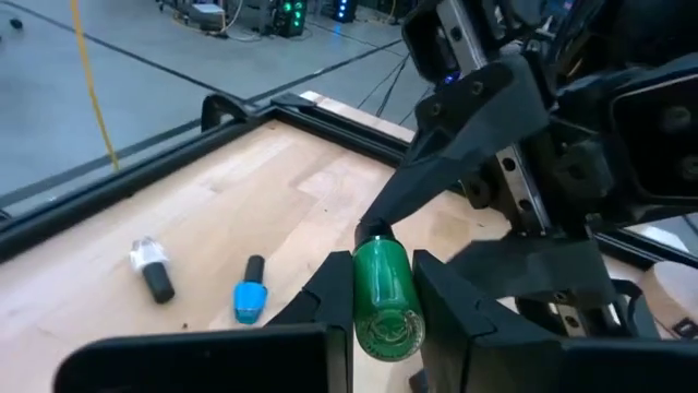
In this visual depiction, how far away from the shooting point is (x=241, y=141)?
1.625 feet

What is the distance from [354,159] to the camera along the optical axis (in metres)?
0.54

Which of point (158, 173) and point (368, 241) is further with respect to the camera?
point (158, 173)

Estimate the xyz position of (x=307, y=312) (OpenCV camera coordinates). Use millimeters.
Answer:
(-8, 21, 67)

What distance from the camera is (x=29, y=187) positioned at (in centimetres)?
145.8

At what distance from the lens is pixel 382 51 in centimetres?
484.6

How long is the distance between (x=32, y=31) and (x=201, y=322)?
3645 mm

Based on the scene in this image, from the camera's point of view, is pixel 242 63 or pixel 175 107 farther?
pixel 242 63

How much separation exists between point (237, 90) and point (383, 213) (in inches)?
116.77

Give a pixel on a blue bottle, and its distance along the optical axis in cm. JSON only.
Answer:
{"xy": [250, 298], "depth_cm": 27.7}

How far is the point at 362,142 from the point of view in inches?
21.92

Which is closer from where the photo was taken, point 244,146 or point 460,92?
point 460,92

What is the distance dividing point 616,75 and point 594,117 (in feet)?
0.07

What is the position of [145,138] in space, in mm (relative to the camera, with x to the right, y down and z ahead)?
(-1153, -347, 1962)

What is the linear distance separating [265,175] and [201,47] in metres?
3.56

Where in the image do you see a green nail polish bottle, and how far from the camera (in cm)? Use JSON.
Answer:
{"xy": [384, 295], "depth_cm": 8.5}

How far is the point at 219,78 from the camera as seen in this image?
2.89 meters

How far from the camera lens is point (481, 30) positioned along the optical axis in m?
0.15

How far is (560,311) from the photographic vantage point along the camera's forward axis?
0.530ft
